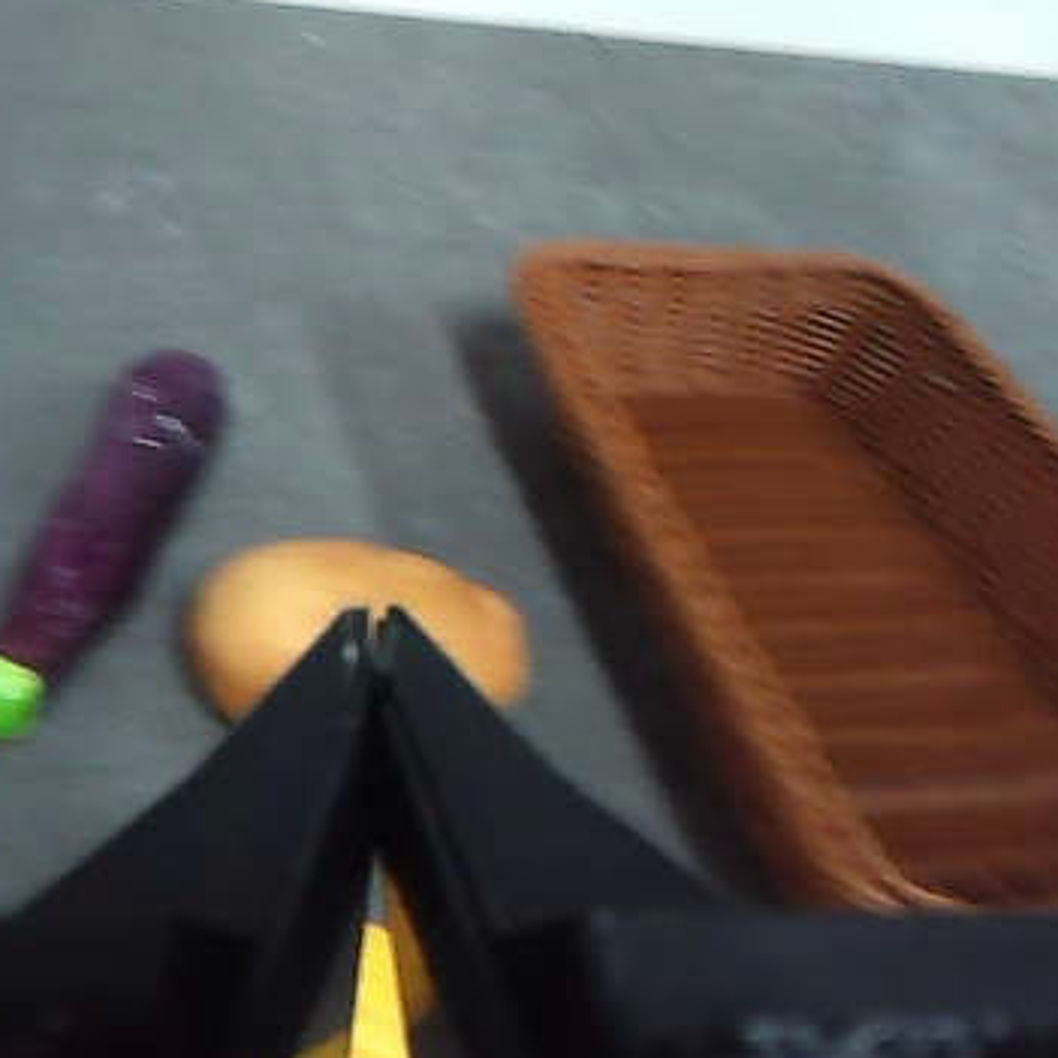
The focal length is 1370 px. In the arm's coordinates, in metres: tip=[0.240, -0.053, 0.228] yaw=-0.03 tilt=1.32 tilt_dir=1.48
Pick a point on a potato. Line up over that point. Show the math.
Potato: pixel (272, 613)
Going straight down, the gripper lands: below the picture
Gap right in the picture ≈ 0.012 m
Gap up in the picture ≈ 0.167 m
Picture right, in the arm's axes = (cos(yaw), sin(yaw)) = (cos(-0.03), sin(-0.03)) = (1.000, -0.030)
Picture up, in the arm's axes = (-sin(yaw), cos(yaw)) = (0.030, 1.000)
Move = gap right × picture right + gap up × picture up = 0.012 × (1.000, -0.030) + 0.167 × (0.030, 1.000) = (0.017, 0.167) m
Goal = tip + move = (0.240, -0.053) + (0.017, 0.167) = (0.257, 0.114) m
Length of the move = √(0.017² + 0.167²) = 0.168 m
Lined up before the move (within 0.02 m)? 0.168 ≥ 0.02, so no
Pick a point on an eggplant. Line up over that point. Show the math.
Eggplant: pixel (82, 547)
Going straight down, the gripper lands: below the picture
Gap right in the picture ≈ -0.041 m
Gap up in the picture ≈ 0.196 m
Picture right, in the arm's axes = (cos(yaw), sin(yaw)) = (cos(-0.03), sin(-0.03)) = (1.000, -0.030)
Picture up, in the arm's axes = (-sin(yaw), cos(yaw)) = (0.030, 1.000)
Move = gap right × picture right + gap up × picture up = -0.041 × (1.000, -0.030) + 0.196 × (0.030, 1.000) = (-0.035, 0.197) m
Goal = tip + move = (0.240, -0.053) + (-0.035, 0.197) = (0.205, 0.144) m
Length of the move = √((-0.035)² + 0.197²) = 0.200 m
Lined up before the move (within 0.02 m)? 0.200 ≥ 0.02, so no
